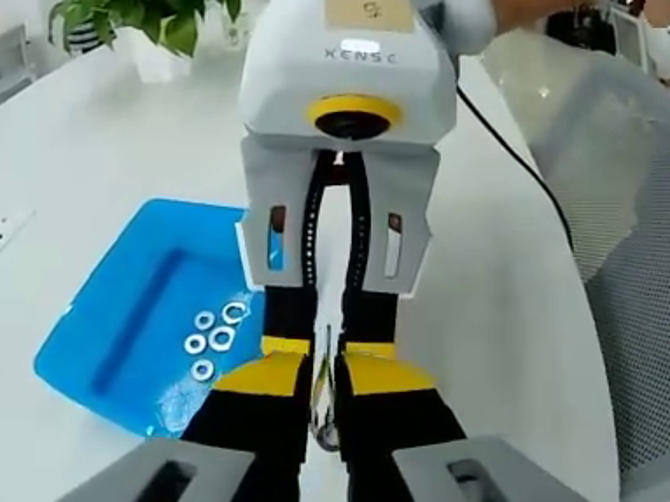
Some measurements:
What's the distance between the spot at pixel (529, 289) and the container seen at (112, 345)?
A: 569 mm
B: 315 mm
B

Check: the spot at pixel (252, 2) nearer than 800 mm to camera?
A: No
B: Yes
A

For this image, determine the depth of the container seen at (112, 345).
A: 104 mm
B: 225 mm
B

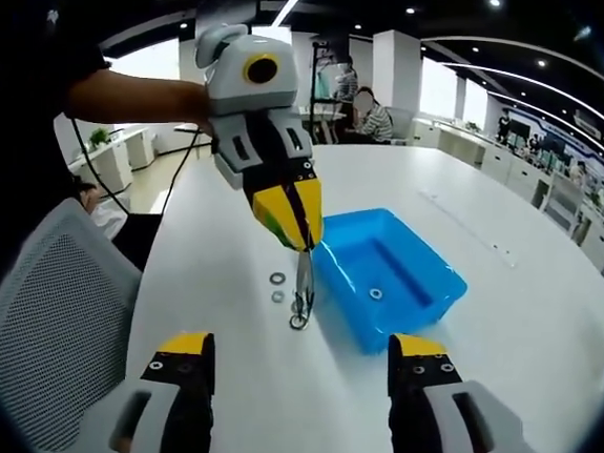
What's the distance between the washer seen at (299, 321) and the tweezers seen at (303, 285)?
A: 60 mm
B: 31 mm
A

Check: the spot at pixel (289, 143) nearer than 200 mm to camera?
A: No
B: Yes
B

For this image, determine the depth of the container seen at (434, 289).
A: 320 mm
B: 218 mm
B

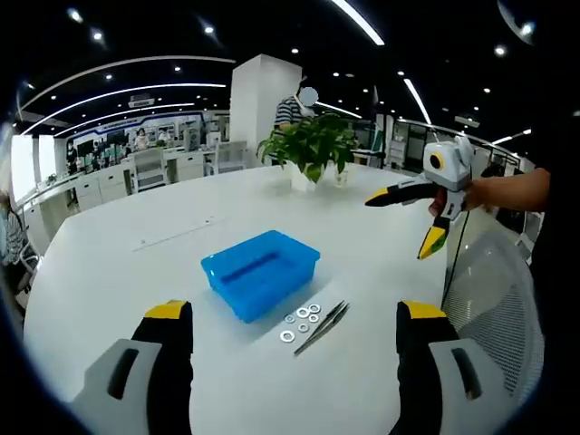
What's the distance between the blue container seen at (260, 268) and the metal tweezers seen at (322, 327)?
A: 163 mm
B: 341 mm
A

Check: the blue container seen at (260, 268) nearer than 900 mm to camera?
A: Yes
B: No
A

For this image, determine the depth of the spot at pixel (171, 77).
A: 6123 mm
B: 2864 mm
B

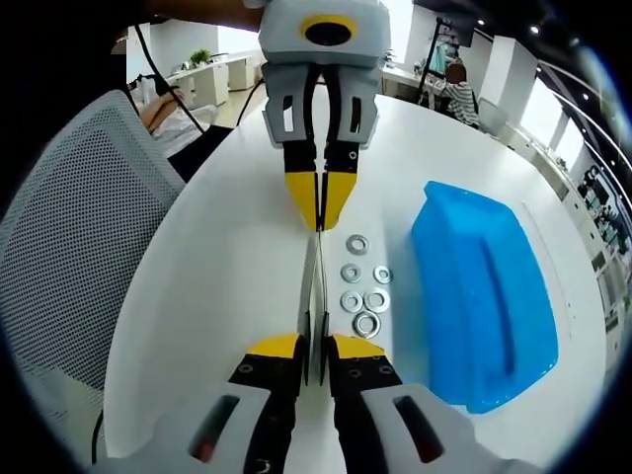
What's the distance between the spot at pixel (223, 171) and the container seen at (485, 286)?
A: 92 mm
B: 309 mm
C: 168 mm
D: 50 mm
B

Check: the tweezers seen at (312, 286) nearer than 200 mm to camera?
A: No
B: Yes
B

For this image, determine the depth of the spot at pixel (483, 333).
A: 46 mm
B: 75 mm
C: 122 mm
D: 200 mm
C

